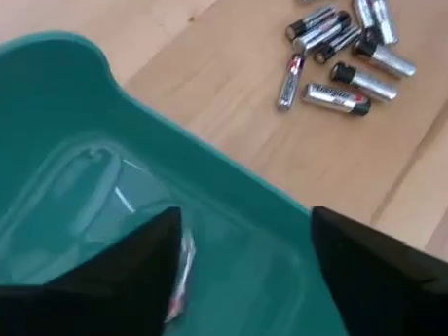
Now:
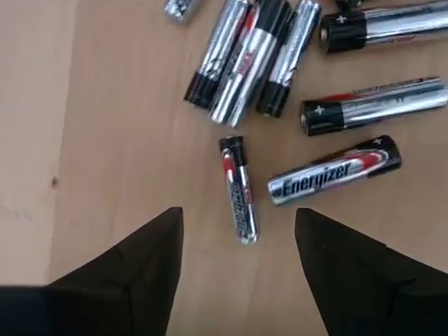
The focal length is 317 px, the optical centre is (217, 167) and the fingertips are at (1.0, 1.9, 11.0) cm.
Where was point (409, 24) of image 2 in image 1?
[388, 61]
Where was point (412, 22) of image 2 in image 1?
[390, 61]
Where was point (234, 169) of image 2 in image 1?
[296, 67]
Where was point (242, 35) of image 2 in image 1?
[328, 19]
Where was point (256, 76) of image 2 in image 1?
[325, 38]
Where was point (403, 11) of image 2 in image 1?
[388, 54]
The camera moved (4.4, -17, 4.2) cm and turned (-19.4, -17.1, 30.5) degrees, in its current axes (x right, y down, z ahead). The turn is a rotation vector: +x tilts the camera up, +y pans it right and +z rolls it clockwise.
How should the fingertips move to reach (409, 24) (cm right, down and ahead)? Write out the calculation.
Same point in image 1: (388, 61)
Lens distortion: small
Corrected for the turn = (388, 61) rotated by (19.4, 17.1, -30.5) degrees = (445, -285)
Parallax in y = -285 - 24 = -309 px
Pixels from centre = -285 - 167 = -452 px
Depth = (focal length × move down - pixels from centre × move ahead) / parallax = (317 × (-17) - (-452) × 4.2) / (-309) = (-5389 - (-1898.4)) / (-309) = -3490.6 / (-309) = 11.3 cm
Right of the camera ≈ 7.0 cm
Down from the camera ≈ -5.2 cm
Offset = (right, down, depth) - fingertips = (7.0, -5.2, 11.3) - (1.0, 1.9, 11.0) = (6.0, -7.1, 0.3) cm
Would the fingertips close on that exact spot? no
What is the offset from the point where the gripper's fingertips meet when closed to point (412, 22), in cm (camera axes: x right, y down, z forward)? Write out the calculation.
Same point in image 1: (390, 61)
Lens distortion: small
Corrected for the turn = (390, 61) rotated by (19.4, 17.1, -30.5) degrees = (448, -288)
Parallax in y = -288 - 22 = -310 px
Pixels from centre = -288 - 167 = -455 px
Depth = (focal length × move down - pixels from centre × move ahead) / parallax = (317 × (-17) - (-455) × 4.2) / (-310) = (-5389 - (-1911)) / (-310) = -3478 / (-310) = 11.2 cm
Right of the camera = (x - centre x) × depth / focal length = (412 - 217) × 11.2 / 317 = 6.9 cm
Down from the camera = (y - centre y) × depth / focal length = (22 - 167) × 11.2 / 317 = -5.1 cm
Offset = (right, down, depth) - fingertips = (6.9, -5.1, 11.2) - (1.0, 1.9, 11.0) = (5.9, -7.0, 0.2) cm
Would the fingertips close on that exact spot? no
